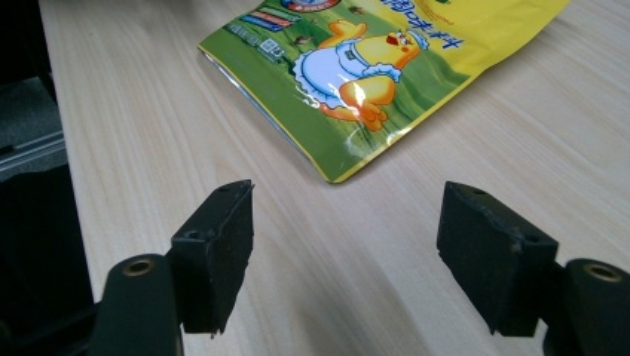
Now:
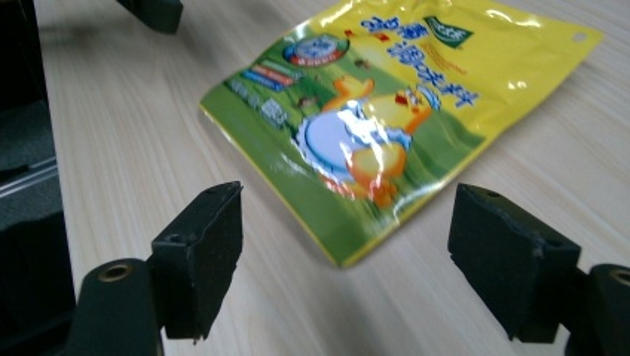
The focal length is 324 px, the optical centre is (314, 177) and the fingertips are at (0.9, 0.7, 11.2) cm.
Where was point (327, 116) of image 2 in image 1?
[323, 52]
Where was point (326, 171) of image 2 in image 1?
[320, 98]
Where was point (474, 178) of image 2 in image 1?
[458, 114]
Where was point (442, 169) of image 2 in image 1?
[428, 101]
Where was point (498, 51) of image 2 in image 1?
[483, 5]
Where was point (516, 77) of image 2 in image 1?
[499, 27]
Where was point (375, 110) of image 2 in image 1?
[367, 48]
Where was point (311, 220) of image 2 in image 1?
[305, 141]
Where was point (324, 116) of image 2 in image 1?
[320, 51]
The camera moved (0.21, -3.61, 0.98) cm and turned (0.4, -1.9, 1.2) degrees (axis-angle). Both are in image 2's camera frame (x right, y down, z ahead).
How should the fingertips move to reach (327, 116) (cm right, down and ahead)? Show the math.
Same point in image 1: (323, 52)
Lens distortion: small
Without the rotation = (323, 52) rotated by (-0.4, 1.9, -1.2) degrees = (331, 54)
Parallax in y = 54 - 116 = -62 px
Pixels from centre = 54 - 177 = -123 px
Depth = (focal length · move down - pixels from centre · move ahead) / parallax = (324 · (-3.61) - (-123) · 0.98) / (-62) = (-1169.64 - (-120.54)) / (-62) = -1049.1 / (-62) = 16.9 cm
Right of the camera = (x - centre x) · depth / focal length = (327 - 314) · 16.9 / 324 = 0.7 cm
Down from the camera = (y - centre y) · depth / focal length = (116 - 177) · 16.9 / 324 = -3.2 cm
Offset = (right, down, depth) - fingertips = (0.7, -3.2, 16.9) - (0.9, 0.7, 11.2) = (-0.2, -3.9, 5.7) cm
Is that point where the fingertips would close? no
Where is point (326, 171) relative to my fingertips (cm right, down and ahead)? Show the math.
Same point in image 1: (320, 98)
Lens distortion: small
Without the rotation = (320, 98) rotated by (-0.4, 1.9, -1.2) degrees = (329, 100)
Parallax in y = 100 - 171 = -71 px
Pixels from centre = 100 - 177 = -77 px
Depth = (focal length · move down - pixels from centre · move ahead) / parallax = (324 · (-3.61) - (-77) · 0.98) / (-71) = (-1169.64 - (-75.46)) / (-71) = -1094.18 / (-71) = 15.4 cm
Right of the camera = (x - centre x) · depth / focal length = (326 - 314) · 15.4 / 324 = 0.6 cm
Down from the camera = (y - centre y) · depth / focal length = (171 - 177) · 15.4 / 324 = -0.3 cm
Offset = (right, down, depth) - fingertips = (0.6, -0.3, 15.4) - (0.9, 0.7, 11.2) = (-0.3, -1.0, 4.2) cm
Is that point where the fingertips would close? no
